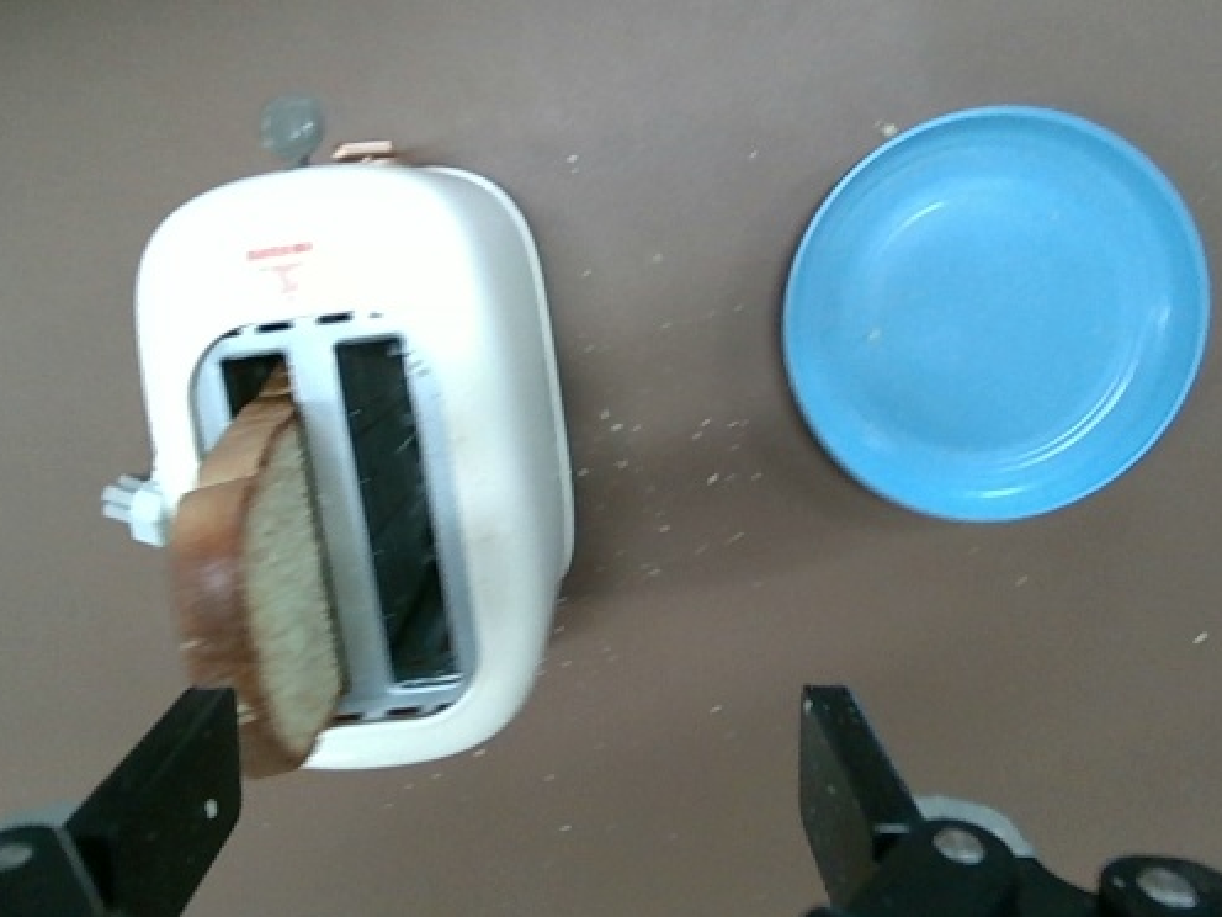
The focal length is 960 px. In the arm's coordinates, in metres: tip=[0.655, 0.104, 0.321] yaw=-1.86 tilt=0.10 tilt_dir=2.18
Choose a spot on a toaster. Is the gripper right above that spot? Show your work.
Toaster: at (385, 279)
Going straight down, the gripper lands at: (601, 363)
Gap right in the image ≈ -0.065 m
Gap up in the image ≈ 0.059 m
Image right, in the arm's axes = (cos(yaw), sin(yaw)) = (cos(-1.86), sin(-1.86)) = (-0.285, -0.958)
Image up, in the arm's axes = (-sin(yaw), cos(yaw)) = (0.958, -0.285)
Move = gap right × image right + gap up × image up = -0.065 × (-0.285, -0.958) + 0.059 × (0.958, -0.285) = (0.075, 0.045) m
Goal = tip + move = (0.655, 0.104) + (0.075, 0.045) = (0.730, 0.149) m
Length of the move = √(0.075² + 0.045²) = 0.087 m
Lined up (within 0.02 m)? 0.087 ≥ 0.02, so no
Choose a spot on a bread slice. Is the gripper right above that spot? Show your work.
Bread slice: at (247, 558)
Going straight down, the gripper lands at: (601, 363)
Gap right in the image ≈ -0.092 m
Gap up in the image ≈ -0.016 m
Image right, in the arm's axes = (cos(yaw), sin(yaw)) = (cos(-1.86), sin(-1.86)) = (-0.285, -0.958)
Image up, in the arm's axes = (-sin(yaw), cos(yaw)) = (0.958, -0.285)
Move = gap right × image right + gap up × image up = -0.092 × (-0.285, -0.958) + (-0.016) × (0.958, -0.285) = (0.011, 0.093) m
Goal = tip + move = (0.655, 0.104) + (0.011, 0.093) = (0.666, 0.197) m
Length of the move = √(0.011² + 0.093²) = 0.094 m
Lined up (within 0.02 m)? 0.094 ≥ 0.02, so no
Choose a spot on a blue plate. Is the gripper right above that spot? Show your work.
Blue plate: at (999, 299)
Going straight down, the gripper lands at: (601, 363)
Gap right in the image ≈ 0.196 m
Gap up in the image ≈ 0.031 m
Image right, in the arm's axes = (cos(yaw), sin(yaw)) = (cos(-1.86), sin(-1.86)) = (-0.285, -0.958)
Image up, in the arm's axes = (-sin(yaw), cos(yaw)) = (0.958, -0.285)
Move = gap right × image right + gap up × image up = 0.196 × (-0.285, -0.958) + 0.031 × (0.958, -0.285) = (-0.026, -0.197) m
Goal = tip + move = (0.655, 0.104) + (-0.026, -0.197) = (0.629, -0.093) m
Length of the move = √((-0.026)² + (-0.197)²) = 0.199 m
Lined up (within 0.02 m)? 0.199 ≥ 0.02, so no
